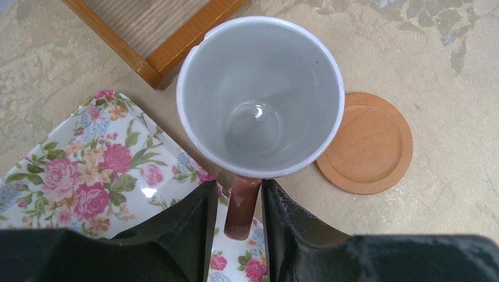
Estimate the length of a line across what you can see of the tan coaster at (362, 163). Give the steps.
Actual size ≈ 8.7 cm
Edges: (349, 192), (390, 103)
Size in pixels = √((390 - 349)² + (192 - 103)²) = 98 px
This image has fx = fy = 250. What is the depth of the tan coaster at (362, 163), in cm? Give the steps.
Depth = focal length · actual size / size in pixels = 250 · 8.7 / 98 = 22.2 cm
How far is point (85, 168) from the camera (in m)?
0.212
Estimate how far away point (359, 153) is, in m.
0.218
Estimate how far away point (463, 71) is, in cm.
23.6
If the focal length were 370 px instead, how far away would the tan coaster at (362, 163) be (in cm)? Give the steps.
Depth = focal length · actual size / size in pixels = 370 · 8.7 / 98 = 32.8 cm
